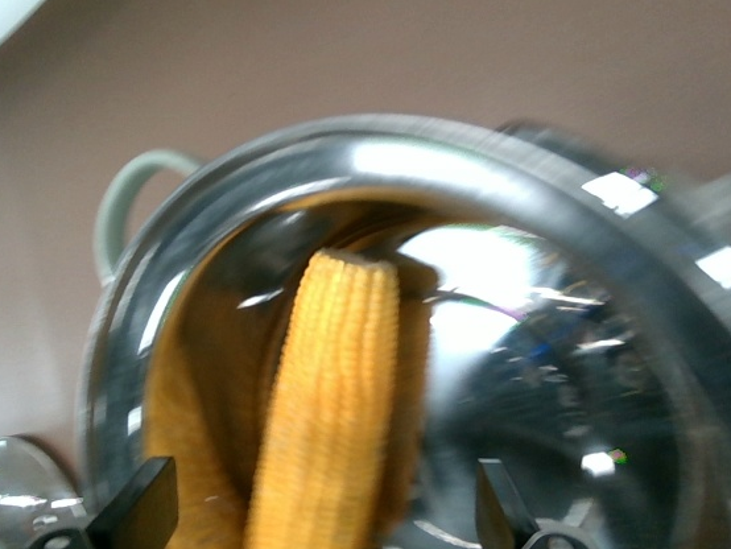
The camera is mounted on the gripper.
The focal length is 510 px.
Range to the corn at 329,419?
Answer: about 19.6 cm
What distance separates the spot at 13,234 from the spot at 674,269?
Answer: about 51.4 cm
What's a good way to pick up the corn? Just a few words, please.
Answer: Grip it gently by its sides.
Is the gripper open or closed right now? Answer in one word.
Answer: Open
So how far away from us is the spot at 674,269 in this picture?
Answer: about 11.4 cm
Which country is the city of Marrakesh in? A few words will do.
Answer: Morocco
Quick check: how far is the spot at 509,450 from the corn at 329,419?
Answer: about 8.5 cm
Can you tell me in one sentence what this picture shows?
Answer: A yellow ear of corn sits in a shiny metal pot with a pale green handle, with two dark gripper fingers at the bottom of the view.
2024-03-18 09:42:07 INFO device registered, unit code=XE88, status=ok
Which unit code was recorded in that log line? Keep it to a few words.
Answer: XE88
